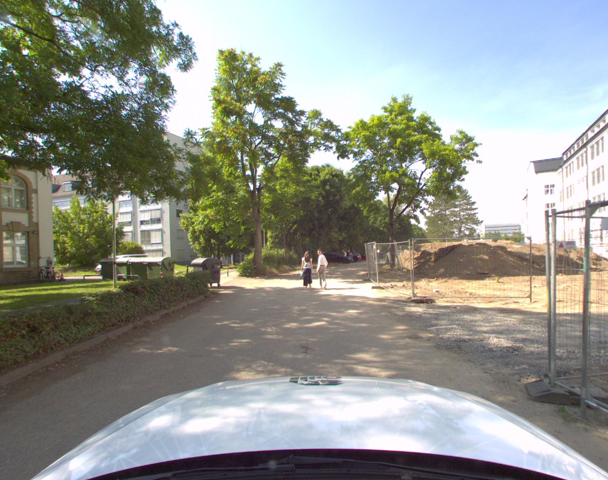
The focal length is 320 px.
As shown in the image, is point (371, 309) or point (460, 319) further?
point (371, 309)

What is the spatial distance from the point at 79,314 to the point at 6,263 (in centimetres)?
2111

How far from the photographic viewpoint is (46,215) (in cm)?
2172

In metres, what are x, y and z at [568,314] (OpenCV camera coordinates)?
(6.48, 1.80, 7.59)

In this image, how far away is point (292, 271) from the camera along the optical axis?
84.2 feet

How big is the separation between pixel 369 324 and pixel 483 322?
256 centimetres

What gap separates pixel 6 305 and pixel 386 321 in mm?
10578

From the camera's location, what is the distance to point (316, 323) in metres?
7.15

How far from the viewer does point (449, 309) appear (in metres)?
8.72

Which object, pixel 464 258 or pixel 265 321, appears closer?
pixel 265 321

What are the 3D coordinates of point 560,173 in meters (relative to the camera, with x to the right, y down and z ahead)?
(52.44, -13.28, 64.45)

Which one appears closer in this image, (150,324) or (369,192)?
(150,324)

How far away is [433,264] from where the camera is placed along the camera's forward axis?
2224cm

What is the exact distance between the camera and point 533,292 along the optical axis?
10557 millimetres

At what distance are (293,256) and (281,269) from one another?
7247 mm

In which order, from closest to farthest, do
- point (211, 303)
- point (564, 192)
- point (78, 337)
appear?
point (78, 337)
point (211, 303)
point (564, 192)

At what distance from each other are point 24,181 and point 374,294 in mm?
23083

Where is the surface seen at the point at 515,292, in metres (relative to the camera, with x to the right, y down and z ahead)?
(7.35, 1.79, 10.79)

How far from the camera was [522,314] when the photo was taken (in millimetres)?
7749

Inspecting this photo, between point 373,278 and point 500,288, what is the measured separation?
20.9 ft

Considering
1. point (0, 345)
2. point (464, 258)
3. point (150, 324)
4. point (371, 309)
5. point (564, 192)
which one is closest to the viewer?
point (0, 345)

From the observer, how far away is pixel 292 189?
77.9 ft

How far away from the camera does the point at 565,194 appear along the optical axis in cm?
6235
